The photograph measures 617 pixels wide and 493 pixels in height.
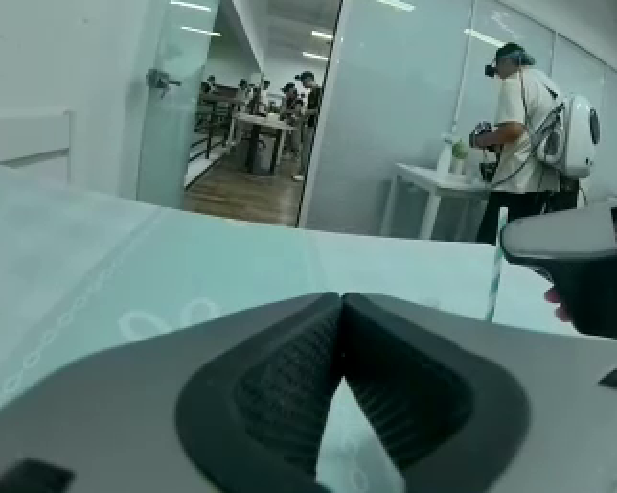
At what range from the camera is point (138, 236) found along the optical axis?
393 mm

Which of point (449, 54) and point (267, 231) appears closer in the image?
point (267, 231)

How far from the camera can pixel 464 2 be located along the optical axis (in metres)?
1.49

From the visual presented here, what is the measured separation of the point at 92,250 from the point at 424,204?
2.04 m

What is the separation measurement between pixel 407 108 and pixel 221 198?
75.89 inches

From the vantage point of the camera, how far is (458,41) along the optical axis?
163.4 cm

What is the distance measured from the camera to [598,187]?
246.4 cm

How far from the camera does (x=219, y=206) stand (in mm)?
2622

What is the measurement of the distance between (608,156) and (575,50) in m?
1.44

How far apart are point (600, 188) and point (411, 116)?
287.0 cm

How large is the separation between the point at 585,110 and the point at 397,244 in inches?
55.77

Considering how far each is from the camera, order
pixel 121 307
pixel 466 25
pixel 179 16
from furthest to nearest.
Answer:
pixel 466 25 → pixel 179 16 → pixel 121 307

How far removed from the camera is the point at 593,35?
163.8 centimetres

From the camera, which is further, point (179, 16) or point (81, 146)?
point (179, 16)

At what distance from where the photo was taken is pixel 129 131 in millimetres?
1065

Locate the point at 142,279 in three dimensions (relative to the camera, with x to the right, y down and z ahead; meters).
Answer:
(-0.185, 0.044, 0.321)

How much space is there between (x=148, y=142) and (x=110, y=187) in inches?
9.57

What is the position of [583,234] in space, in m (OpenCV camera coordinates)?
(0.162, 0.006, 0.133)

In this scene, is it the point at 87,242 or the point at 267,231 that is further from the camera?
the point at 267,231

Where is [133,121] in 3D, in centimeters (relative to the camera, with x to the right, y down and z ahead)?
(-74.6, -46.4, 104.4)

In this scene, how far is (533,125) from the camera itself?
3.779ft

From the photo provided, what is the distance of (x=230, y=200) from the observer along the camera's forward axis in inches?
111.42

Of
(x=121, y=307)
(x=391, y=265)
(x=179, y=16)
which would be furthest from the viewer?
(x=179, y=16)
